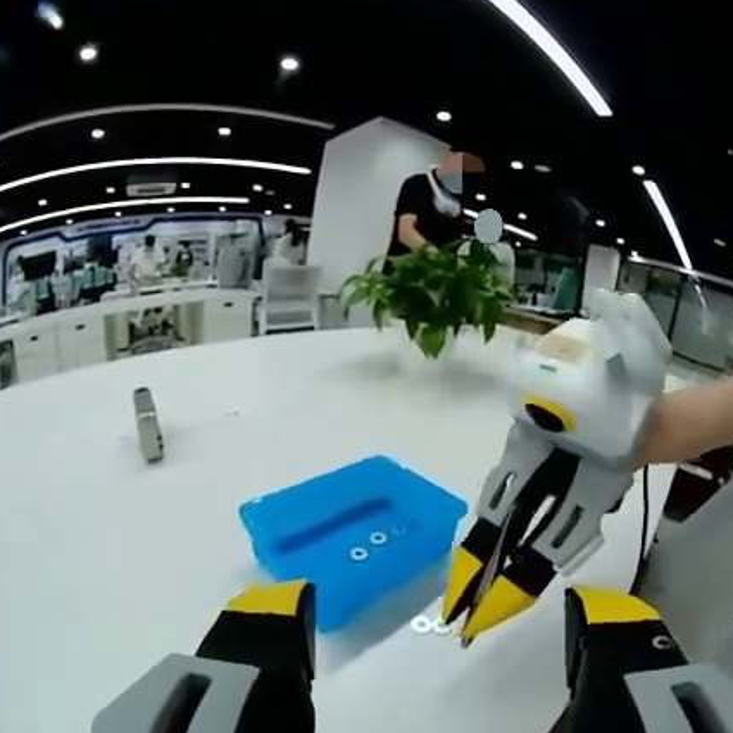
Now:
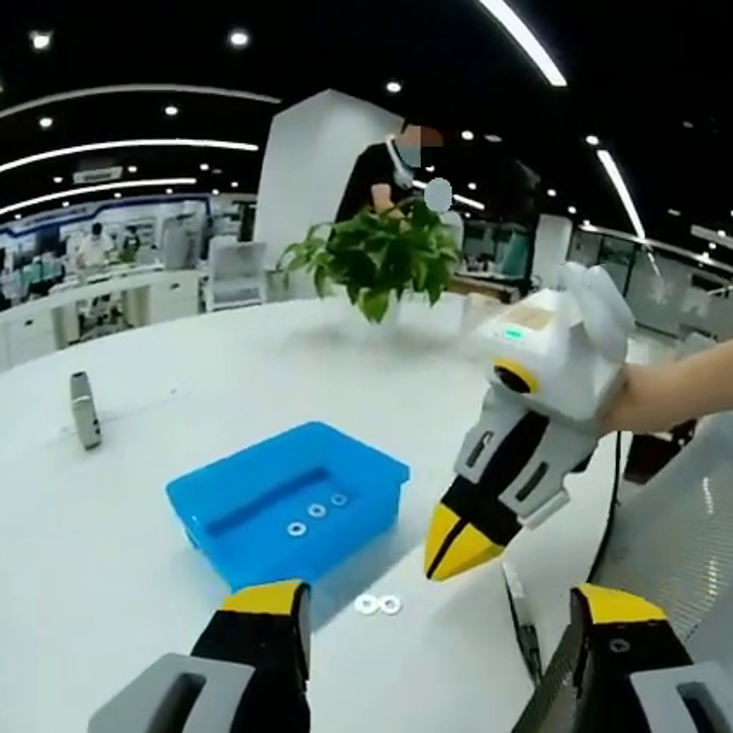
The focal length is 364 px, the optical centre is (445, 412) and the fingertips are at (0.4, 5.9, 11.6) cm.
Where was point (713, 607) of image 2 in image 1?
[730, 639]
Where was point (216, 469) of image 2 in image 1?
[287, 494]
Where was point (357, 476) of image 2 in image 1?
[417, 508]
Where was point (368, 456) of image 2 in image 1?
[428, 490]
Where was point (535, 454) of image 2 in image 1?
[568, 497]
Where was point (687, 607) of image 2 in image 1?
[710, 639]
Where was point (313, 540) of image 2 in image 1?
[373, 565]
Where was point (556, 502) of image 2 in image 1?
[592, 546]
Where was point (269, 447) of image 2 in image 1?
[337, 476]
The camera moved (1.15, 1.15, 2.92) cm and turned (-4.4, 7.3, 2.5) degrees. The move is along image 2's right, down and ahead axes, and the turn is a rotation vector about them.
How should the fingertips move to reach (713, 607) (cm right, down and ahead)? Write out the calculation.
In image 1: (730, 639)
Lens distortion: too large to triangulate
Depth ≈ 16.3 cm
Right of the camera ≈ 17.4 cm
Down from the camera ≈ 12.7 cm
From the fingertips = (right, down, depth) - fingertips = (17.4, 12.7, 16.3) - (0.4, 5.9, 11.6) = (17.0, 6.8, 4.7) cm
Between the fingers? no
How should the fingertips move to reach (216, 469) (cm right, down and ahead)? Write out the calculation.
In image 1: (287, 494)
Lens distortion: too large to triangulate
Depth ≈ 24.6 cm
Right of the camera ≈ -18.2 cm
Down from the camera ≈ 4.6 cm
From the fingertips = (right, down, depth) - fingertips = (-18.2, 4.6, 24.6) - (0.4, 5.9, 11.6) = (-18.6, -1.3, 13.0) cm
Between the fingers? no
